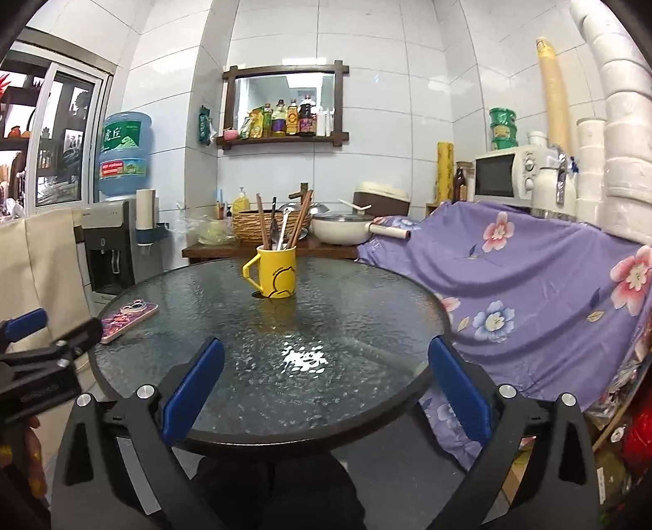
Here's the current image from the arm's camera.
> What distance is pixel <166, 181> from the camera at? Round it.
Approx. 101 centimeters
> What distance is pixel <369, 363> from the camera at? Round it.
Approx. 33 centimeters
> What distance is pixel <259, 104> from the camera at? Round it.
Approx. 130 centimeters
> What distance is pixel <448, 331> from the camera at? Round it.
Approx. 40 centimeters
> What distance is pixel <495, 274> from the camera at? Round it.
Approx. 66 centimeters
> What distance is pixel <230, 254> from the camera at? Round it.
Approx. 105 centimeters
